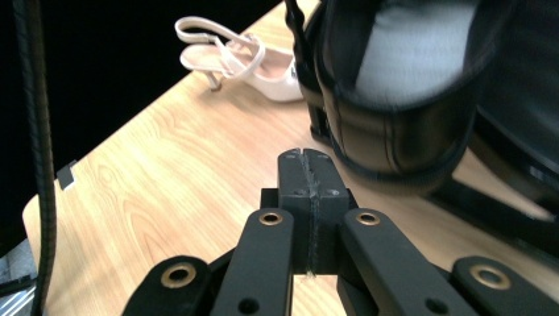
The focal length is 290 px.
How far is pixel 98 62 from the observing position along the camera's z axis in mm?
873

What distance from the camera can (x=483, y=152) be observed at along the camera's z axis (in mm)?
175

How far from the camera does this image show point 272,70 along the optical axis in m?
0.415

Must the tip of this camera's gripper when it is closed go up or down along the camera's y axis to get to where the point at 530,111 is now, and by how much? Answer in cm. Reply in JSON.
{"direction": "up", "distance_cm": 3.5}

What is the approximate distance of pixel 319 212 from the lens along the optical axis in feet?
0.269

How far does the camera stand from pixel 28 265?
113.8 cm

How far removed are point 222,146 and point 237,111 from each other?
0.064 m

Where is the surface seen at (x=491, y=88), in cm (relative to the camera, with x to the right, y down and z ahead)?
(14.0, -4.5, 18.8)

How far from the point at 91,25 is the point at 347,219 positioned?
1.011 meters

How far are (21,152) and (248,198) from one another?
99.7 centimetres

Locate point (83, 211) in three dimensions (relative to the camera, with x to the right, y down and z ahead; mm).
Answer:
(-262, 72, 382)

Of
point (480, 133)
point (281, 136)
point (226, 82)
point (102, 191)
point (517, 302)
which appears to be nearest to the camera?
point (517, 302)

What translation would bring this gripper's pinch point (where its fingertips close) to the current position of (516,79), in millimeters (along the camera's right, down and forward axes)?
(145, -57, 72)

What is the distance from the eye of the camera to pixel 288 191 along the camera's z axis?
3.33 inches

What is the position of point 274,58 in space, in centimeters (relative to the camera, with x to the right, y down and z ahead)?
(-0.5, -14.1, 40.7)

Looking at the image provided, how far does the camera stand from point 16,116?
0.855 m

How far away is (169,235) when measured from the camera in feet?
1.060

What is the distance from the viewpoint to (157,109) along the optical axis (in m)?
0.469

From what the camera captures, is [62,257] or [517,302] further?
[62,257]

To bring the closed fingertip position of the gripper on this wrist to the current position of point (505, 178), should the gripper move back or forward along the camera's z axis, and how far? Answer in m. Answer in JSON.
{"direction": "forward", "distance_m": 0.055}

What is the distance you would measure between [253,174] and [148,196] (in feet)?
0.469

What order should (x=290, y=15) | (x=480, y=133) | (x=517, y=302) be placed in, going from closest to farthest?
1. (x=517, y=302)
2. (x=480, y=133)
3. (x=290, y=15)

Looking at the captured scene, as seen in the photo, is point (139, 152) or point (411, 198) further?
point (139, 152)

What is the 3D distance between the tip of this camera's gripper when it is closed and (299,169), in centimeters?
1.2

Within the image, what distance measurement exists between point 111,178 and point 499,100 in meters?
0.445

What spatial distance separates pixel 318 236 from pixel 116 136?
18.41 inches

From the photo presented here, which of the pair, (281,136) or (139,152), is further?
(139,152)
